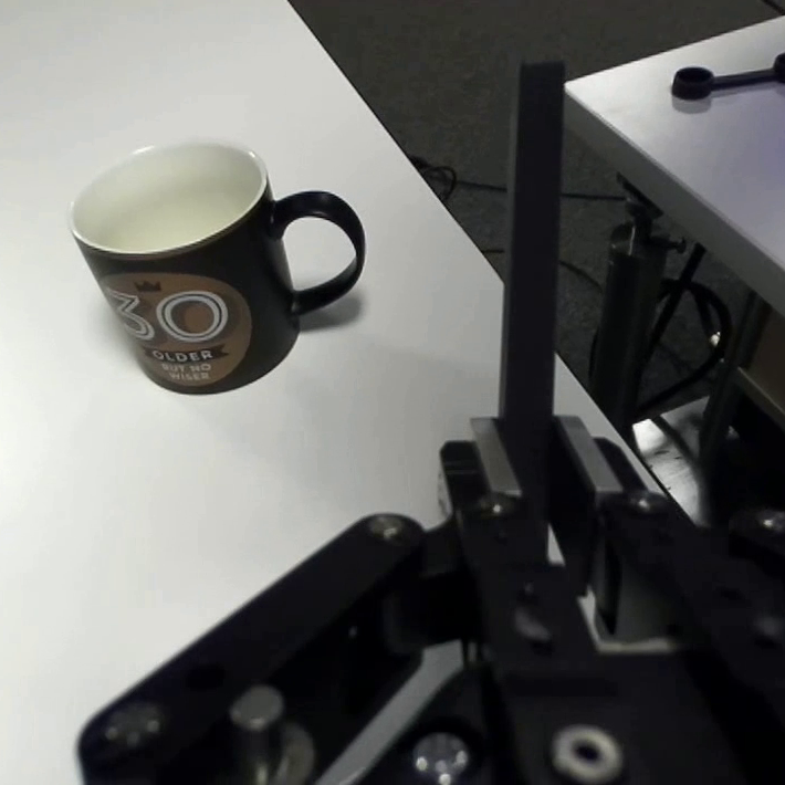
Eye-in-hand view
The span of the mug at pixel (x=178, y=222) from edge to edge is 11.0 cm.
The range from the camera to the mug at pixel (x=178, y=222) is 37.9 cm.
